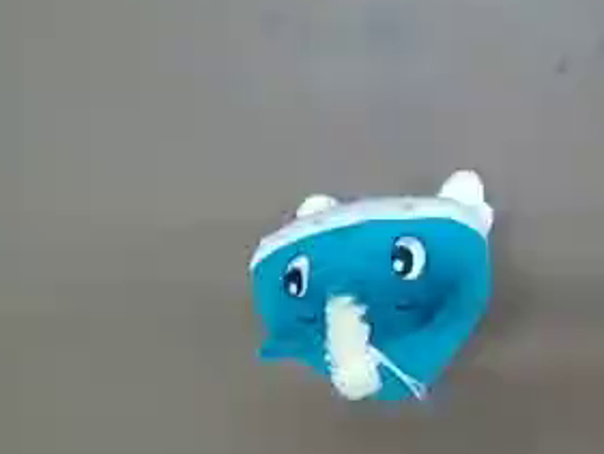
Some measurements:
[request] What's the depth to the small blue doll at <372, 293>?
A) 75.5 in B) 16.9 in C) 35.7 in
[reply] B)
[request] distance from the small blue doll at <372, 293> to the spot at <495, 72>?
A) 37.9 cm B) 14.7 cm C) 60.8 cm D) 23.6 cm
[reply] D)
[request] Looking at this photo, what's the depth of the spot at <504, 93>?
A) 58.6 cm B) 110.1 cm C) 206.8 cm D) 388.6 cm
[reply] A)
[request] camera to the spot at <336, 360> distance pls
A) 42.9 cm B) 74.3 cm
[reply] A)
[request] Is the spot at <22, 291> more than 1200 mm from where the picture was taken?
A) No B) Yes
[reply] A)
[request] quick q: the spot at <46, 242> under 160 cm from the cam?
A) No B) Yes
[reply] B)
